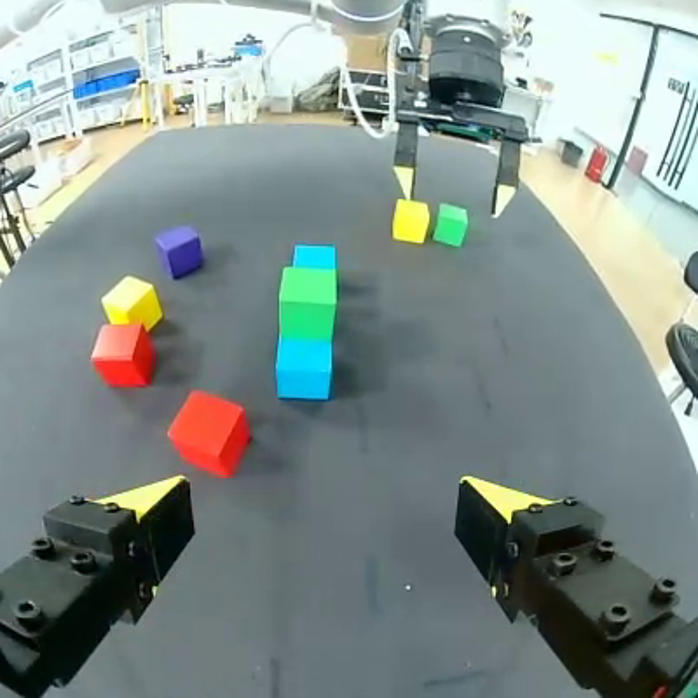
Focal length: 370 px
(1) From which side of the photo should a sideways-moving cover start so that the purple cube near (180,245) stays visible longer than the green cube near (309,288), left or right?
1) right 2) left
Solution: 1
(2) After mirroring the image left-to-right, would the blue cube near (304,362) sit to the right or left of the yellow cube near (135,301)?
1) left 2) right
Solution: 1
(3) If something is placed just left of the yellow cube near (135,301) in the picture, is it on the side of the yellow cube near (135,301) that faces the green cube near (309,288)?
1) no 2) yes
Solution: 1
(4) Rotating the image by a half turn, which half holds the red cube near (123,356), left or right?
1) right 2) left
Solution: 1
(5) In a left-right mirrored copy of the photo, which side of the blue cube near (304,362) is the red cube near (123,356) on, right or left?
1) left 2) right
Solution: 2
